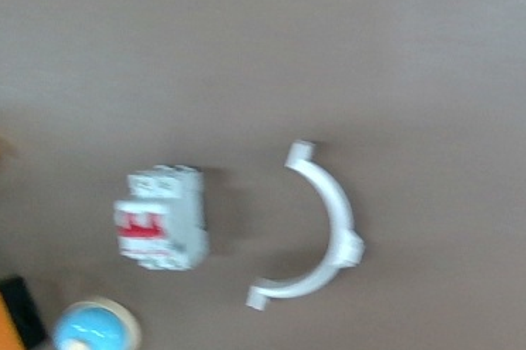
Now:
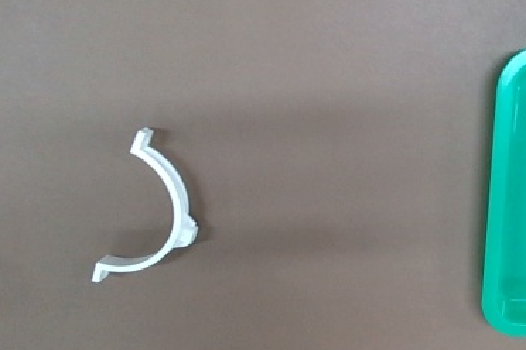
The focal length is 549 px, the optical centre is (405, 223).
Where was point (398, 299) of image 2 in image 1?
out of view
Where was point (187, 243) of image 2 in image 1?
[350, 261]
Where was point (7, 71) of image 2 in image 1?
[163, 93]
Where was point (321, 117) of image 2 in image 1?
[490, 114]
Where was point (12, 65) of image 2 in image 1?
[167, 87]
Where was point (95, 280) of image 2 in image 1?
[253, 306]
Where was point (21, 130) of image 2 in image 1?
[176, 153]
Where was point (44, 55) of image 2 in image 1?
[199, 73]
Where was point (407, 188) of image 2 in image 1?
out of view
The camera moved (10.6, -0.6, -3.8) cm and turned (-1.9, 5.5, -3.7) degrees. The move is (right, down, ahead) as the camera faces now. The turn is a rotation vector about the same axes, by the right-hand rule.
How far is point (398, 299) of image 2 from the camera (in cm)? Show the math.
In image 1: out of view, so can't triangulate
Depth by eye ≈ 53.7 cm
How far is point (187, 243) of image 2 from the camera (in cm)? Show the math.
In image 1: (350, 261)
Lens distortion: small
With the camera's turn undone = (350, 261) rotated by (1.9, -5.5, 3.7) degrees = (294, 238)
Disparity in x = 294 - 187 = 107 px
Pixels from centre = 294 - 405 = -111 px
Depth = (focal length · move right - pixels from centre · move ahead) / disparity = (549 · 10.6 - (-111) · (-3.8)) / 107 = (5819.4 - 421.8) / 107 = 5397.6 / 107 = 50.4 cm
